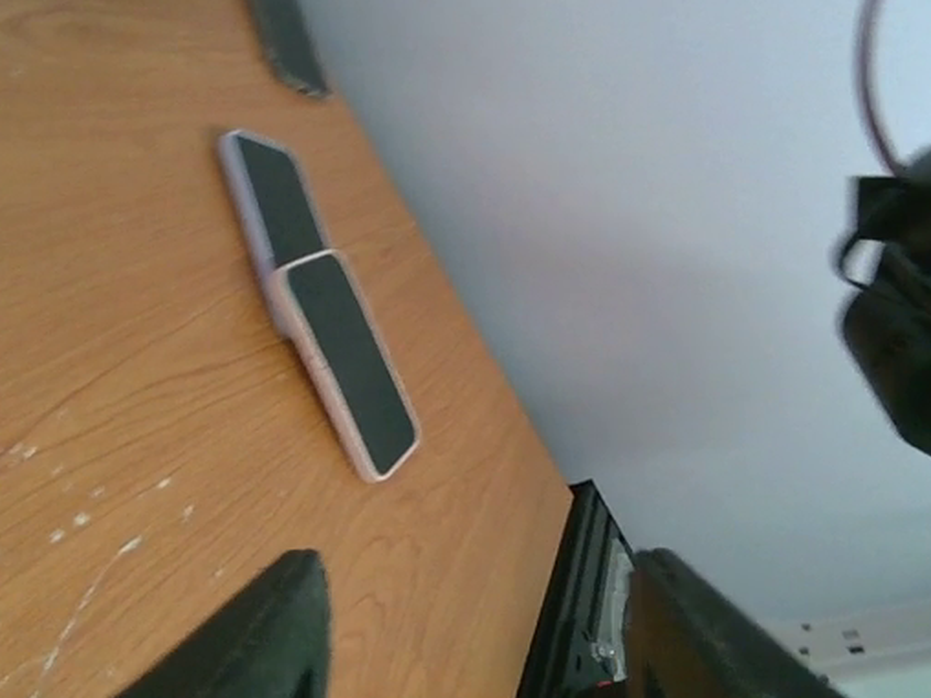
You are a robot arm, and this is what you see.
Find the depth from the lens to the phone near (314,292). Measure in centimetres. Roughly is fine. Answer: 46 cm
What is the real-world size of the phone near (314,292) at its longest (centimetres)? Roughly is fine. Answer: 15 cm
